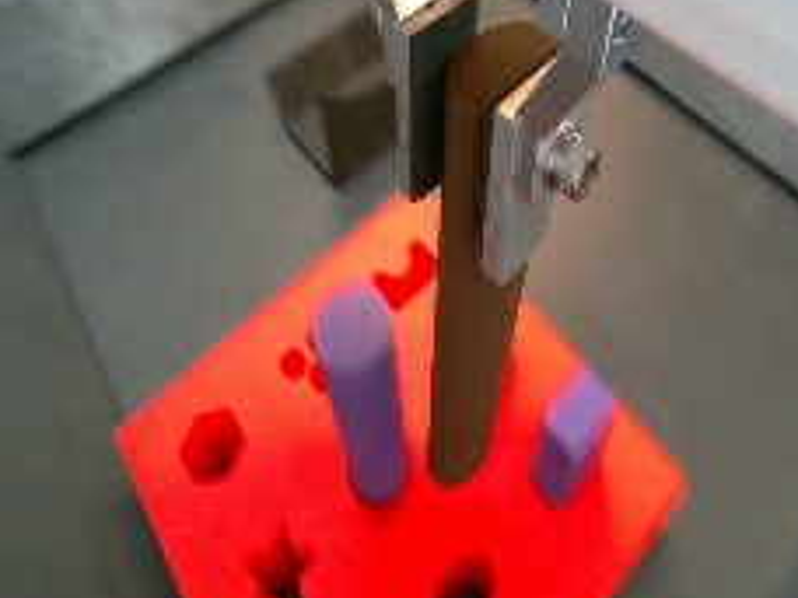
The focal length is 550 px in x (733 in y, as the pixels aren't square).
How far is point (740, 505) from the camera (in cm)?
33.8
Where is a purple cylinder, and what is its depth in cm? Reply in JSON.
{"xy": [351, 333], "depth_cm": 22.0}
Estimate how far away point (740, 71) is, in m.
0.068
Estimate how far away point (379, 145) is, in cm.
47.8
